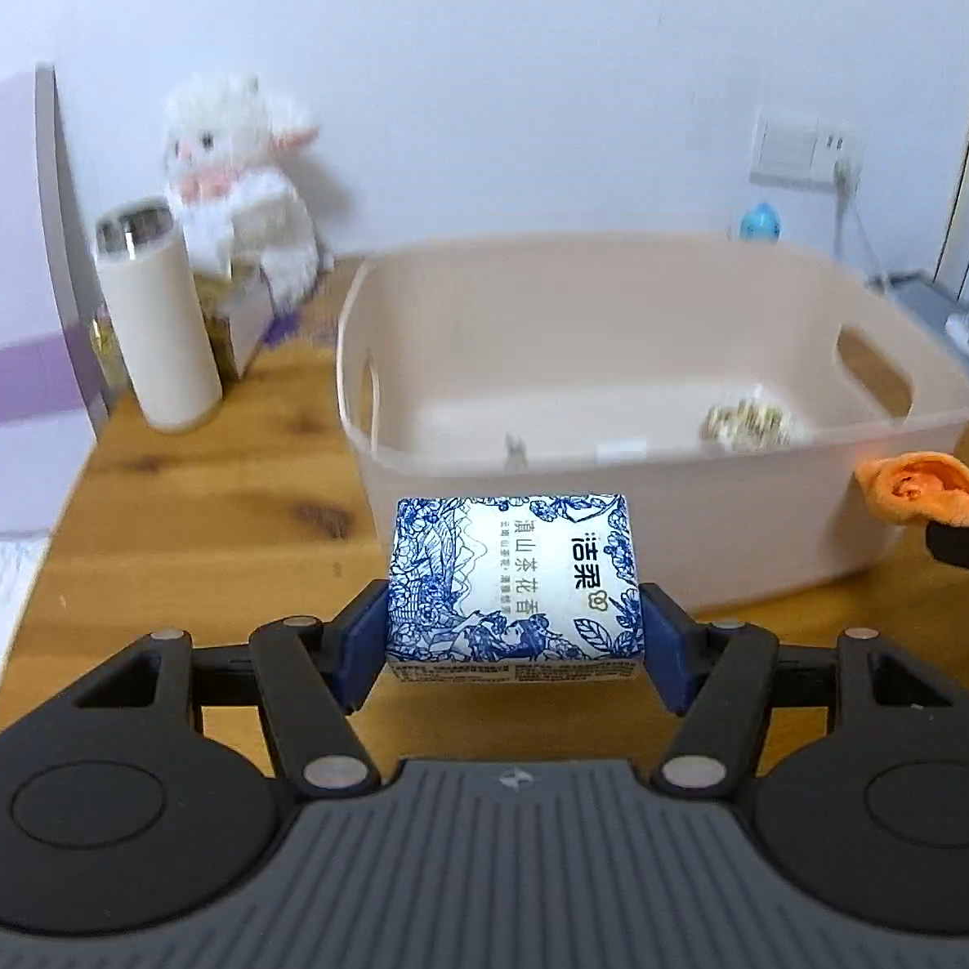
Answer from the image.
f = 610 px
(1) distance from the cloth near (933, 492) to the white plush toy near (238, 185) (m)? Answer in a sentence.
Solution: The white plush toy near (238, 185) lies at a distance from the cloth near (933, 492) of about 0.530 m.
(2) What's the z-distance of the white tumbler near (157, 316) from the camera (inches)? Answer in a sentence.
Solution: In this image, the depth of the white tumbler near (157, 316) is roughly 13.2 in.
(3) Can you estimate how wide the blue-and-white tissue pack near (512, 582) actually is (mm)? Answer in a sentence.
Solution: Side to side, the width of the blue-and-white tissue pack near (512, 582) is about 59 mm.
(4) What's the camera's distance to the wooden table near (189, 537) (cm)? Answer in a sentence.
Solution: The wooden table near (189, 537) sits 31.2 cm from the camera.
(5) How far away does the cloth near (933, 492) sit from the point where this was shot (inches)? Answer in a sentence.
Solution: Looking through the camera, the cloth near (933, 492) is about 7.3 in away.
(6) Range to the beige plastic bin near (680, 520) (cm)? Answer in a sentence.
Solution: In camera coordinates, the beige plastic bin near (680, 520) has a depth of 21.3 cm.
